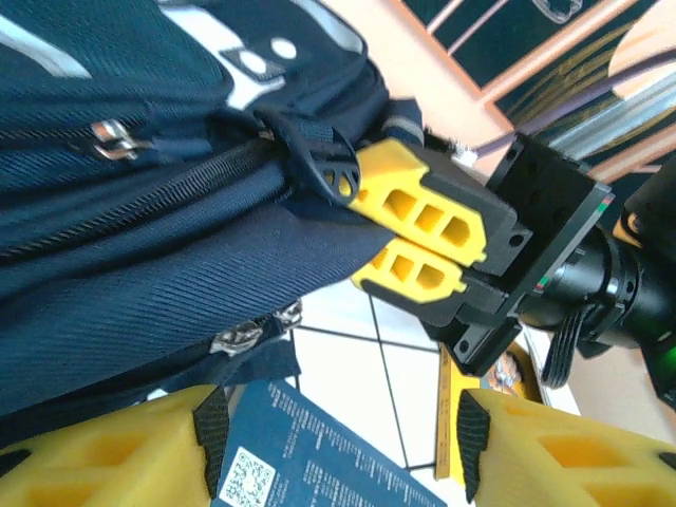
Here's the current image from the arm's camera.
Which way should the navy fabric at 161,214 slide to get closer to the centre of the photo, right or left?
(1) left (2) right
(2)
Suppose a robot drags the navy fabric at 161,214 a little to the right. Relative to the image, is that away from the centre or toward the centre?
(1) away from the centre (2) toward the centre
(2)
